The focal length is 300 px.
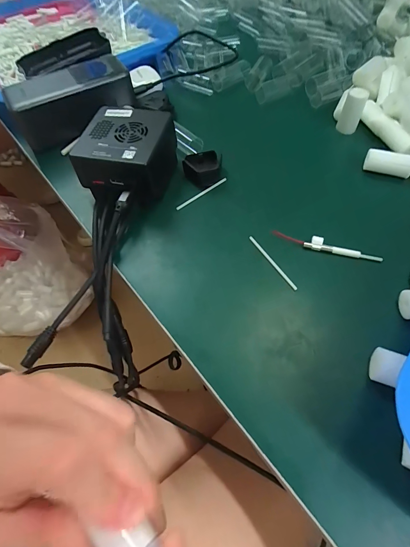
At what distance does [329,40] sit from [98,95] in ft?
1.064

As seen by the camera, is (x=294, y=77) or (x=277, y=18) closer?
(x=294, y=77)

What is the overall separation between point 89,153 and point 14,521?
0.791 feet

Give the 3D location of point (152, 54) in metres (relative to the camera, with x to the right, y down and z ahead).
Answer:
(-0.072, -0.297, 0.411)

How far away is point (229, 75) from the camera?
392mm

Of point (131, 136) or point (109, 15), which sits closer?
point (131, 136)

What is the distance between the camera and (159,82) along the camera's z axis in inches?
14.33

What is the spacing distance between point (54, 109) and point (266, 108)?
24.5 centimetres

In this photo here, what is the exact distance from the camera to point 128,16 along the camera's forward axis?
18.37 inches

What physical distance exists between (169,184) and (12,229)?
68.6cm

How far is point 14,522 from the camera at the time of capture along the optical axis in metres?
0.124

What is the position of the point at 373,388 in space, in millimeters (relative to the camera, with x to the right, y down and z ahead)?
(107, 72, 193)

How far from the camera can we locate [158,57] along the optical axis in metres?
0.421

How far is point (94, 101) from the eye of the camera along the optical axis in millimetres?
336

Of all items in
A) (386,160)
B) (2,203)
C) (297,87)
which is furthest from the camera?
(2,203)

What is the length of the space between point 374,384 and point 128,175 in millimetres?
243

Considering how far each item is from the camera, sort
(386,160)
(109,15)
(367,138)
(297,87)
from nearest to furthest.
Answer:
(386,160), (367,138), (297,87), (109,15)

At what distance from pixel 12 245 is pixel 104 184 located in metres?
0.684

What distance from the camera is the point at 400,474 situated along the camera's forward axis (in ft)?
0.561

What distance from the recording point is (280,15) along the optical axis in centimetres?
48.9

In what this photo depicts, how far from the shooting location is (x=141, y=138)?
268mm

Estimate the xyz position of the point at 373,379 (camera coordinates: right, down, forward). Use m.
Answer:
(0.107, 0.067, 0.194)

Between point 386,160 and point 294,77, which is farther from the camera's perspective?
point 294,77
